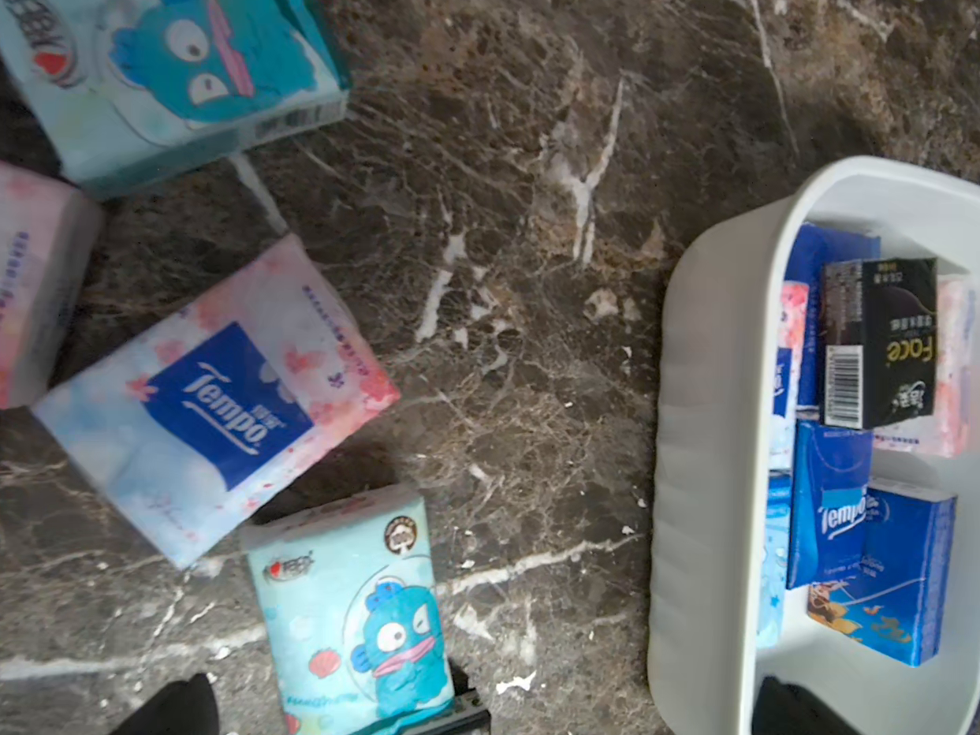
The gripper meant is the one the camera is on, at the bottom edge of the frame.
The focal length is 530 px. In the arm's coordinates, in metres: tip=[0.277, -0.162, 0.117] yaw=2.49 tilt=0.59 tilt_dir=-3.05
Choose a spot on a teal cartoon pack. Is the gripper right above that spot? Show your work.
Teal cartoon pack: pixel (339, 561)
Spot straight below the gripper: (389, 567)
Gap right in the image ≈ -0.014 m
Gap up in the image ≈ 0.004 m
Image right, in the arm's axes = (cos(yaw), sin(yaw)) = (cos(2.49), sin(2.49)) = (-0.795, 0.606)
Image up, in the arm's axes = (-sin(yaw), cos(yaw)) = (-0.606, -0.795)
Move = gap right × image right + gap up × image up = -0.014 × (-0.795, 0.606) + 0.004 × (-0.606, -0.795) = (0.009, -0.012) m
Target = tip + move = (0.277, -0.162) + (0.009, -0.012) = (0.286, -0.174) m
Distance to move = √(0.009² + (-0.012)²) = 0.015 m
Lined up (within 0.02 m)? 0.015 < 0.02, so yes
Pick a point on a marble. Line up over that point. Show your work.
Marble: pixel (597, 98)
Spot straight below the gripper: (389, 567)
Gap right in the image ≈ 0.092 m
Gap up in the image ≈ 0.155 m
Image right, in the arm's axes = (cos(yaw), sin(yaw)) = (cos(2.49), sin(2.49)) = (-0.795, 0.606)
Image up, in the arm's axes = (-sin(yaw), cos(yaw)) = (-0.606, -0.795)
Move = gap right × image right + gap up × image up = 0.092 × (-0.795, 0.606) + 0.155 × (-0.606, -0.795) = (-0.167, -0.067) m
Target = tip + move = (0.277, -0.162) + (-0.167, -0.067) = (0.110, -0.229) m
Distance to move = √((-0.167)² + (-0.067)²) = 0.180 m
Lined up before the move (within 0.02 m)? 0.180 ≥ 0.02, so no
